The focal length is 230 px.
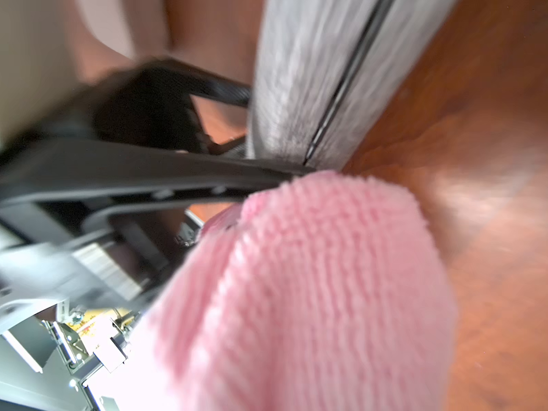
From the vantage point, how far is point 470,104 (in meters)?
0.08

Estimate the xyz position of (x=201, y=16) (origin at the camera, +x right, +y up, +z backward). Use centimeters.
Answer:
(-4.2, 10.2, -13.5)

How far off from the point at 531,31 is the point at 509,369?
150 millimetres

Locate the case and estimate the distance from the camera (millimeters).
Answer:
(303, 89), 63 millimeters

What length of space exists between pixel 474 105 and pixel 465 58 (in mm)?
15

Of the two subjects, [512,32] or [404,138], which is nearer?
[512,32]

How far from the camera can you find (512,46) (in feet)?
0.21

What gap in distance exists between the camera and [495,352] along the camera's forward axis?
11.7 centimetres

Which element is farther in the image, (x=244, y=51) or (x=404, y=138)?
(x=244, y=51)

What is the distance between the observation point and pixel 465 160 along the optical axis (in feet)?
0.28

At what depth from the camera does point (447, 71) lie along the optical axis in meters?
0.08

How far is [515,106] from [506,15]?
2.5cm

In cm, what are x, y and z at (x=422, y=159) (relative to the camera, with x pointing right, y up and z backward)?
(6.4, 1.8, -9.5)

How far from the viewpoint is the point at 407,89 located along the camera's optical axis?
0.284 feet

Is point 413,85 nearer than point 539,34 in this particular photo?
No

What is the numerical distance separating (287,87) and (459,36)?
0.195 ft

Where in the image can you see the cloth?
(320, 284)

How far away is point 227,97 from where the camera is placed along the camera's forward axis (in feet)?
0.42

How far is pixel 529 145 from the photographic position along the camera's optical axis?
0.234 ft
